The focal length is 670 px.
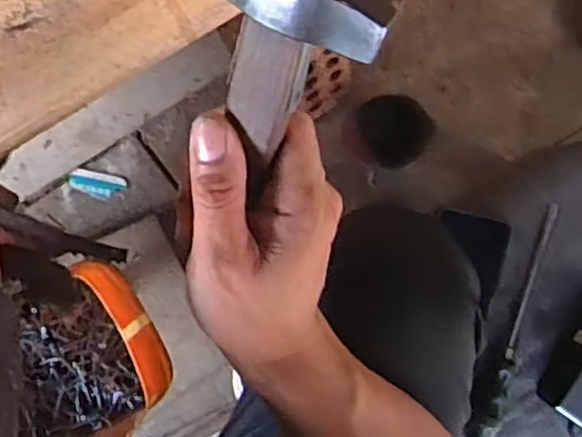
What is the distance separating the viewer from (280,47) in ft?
0.825

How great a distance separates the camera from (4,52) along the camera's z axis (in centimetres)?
33.7

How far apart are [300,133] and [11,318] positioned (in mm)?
149

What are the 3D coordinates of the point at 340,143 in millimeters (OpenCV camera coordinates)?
(61, -93, 829)

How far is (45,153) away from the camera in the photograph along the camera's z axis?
2.745ft

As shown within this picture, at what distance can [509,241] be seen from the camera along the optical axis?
2.048 feet

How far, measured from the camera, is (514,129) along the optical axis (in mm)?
840

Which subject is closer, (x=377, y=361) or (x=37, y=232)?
(x=37, y=232)

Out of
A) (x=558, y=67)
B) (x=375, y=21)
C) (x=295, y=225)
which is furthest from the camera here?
(x=558, y=67)

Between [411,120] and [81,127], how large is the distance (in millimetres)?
399

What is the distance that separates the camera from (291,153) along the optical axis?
0.303m

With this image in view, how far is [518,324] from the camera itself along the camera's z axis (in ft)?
2.079

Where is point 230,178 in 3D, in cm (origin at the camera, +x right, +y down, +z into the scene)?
(-2.6, -1.7, 29.4)

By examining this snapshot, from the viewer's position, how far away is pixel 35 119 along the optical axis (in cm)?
42.7

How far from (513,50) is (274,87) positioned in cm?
63.2

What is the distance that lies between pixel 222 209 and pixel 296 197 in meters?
0.033

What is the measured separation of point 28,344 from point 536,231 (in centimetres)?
45.2

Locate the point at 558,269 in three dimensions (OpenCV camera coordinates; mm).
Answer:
(258, 49, 629)

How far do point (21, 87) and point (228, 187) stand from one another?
0.500 feet

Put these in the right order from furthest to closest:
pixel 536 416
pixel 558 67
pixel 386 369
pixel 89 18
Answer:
1. pixel 558 67
2. pixel 536 416
3. pixel 386 369
4. pixel 89 18

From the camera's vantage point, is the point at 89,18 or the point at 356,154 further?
the point at 356,154

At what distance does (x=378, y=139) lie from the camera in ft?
2.407

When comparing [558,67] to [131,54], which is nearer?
[131,54]
